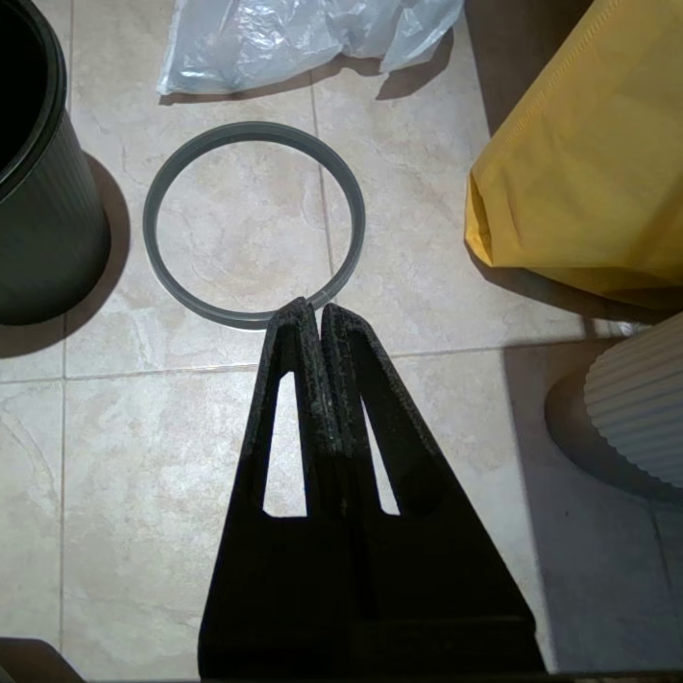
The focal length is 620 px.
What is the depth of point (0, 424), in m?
0.66
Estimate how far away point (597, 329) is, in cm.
69.6
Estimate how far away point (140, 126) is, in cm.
75.8
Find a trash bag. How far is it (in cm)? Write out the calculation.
Location: (247, 44)
Edge pixels: (168, 47), (435, 47)
Span in the image = 435 - 168 = 267 px
Real span ≈ 31.1 cm
Distance = focal length * real span / span in the image = 620 * 31.1 / 267 = 72.2 cm
